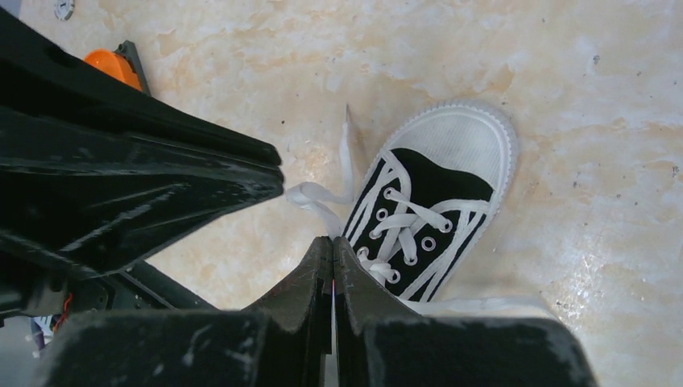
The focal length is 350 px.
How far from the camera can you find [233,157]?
0.445 feet

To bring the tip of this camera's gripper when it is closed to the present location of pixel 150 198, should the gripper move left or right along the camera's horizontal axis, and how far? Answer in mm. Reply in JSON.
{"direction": "left", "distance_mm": 64}

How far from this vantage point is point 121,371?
0.099 feet

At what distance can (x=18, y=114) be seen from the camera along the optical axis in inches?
3.66

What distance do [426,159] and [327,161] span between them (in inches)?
4.02

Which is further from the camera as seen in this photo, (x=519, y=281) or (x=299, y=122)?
(x=299, y=122)

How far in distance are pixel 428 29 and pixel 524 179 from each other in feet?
0.448

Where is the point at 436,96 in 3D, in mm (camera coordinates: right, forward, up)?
(74, 269, 77)

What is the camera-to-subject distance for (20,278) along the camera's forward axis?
121mm

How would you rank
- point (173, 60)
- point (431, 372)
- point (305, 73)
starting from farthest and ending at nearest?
point (173, 60) > point (305, 73) > point (431, 372)

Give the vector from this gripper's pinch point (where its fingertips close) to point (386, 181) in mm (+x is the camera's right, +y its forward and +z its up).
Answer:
(34, 90, 30)

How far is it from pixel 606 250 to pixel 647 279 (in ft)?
0.088

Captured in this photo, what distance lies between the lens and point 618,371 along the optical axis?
0.726ft

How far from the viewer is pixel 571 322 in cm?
23.2

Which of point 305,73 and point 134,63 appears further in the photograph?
point 134,63

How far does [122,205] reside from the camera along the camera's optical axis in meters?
0.122

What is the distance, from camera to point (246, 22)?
345 millimetres

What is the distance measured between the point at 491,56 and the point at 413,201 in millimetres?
126

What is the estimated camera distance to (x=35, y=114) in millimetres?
109

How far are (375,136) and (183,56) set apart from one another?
0.799ft

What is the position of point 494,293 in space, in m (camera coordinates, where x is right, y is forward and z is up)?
(0.111, 0.251, -0.070)

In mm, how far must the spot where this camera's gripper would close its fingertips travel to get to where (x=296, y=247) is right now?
175

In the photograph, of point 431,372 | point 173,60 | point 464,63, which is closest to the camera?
point 431,372

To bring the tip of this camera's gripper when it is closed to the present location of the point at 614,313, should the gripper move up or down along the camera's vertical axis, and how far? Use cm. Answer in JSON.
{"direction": "down", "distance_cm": 5.5}

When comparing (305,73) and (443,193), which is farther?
(305,73)

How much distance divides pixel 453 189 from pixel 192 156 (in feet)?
0.519

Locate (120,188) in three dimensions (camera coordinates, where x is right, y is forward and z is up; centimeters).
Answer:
(-7.5, 11.6, 0.3)
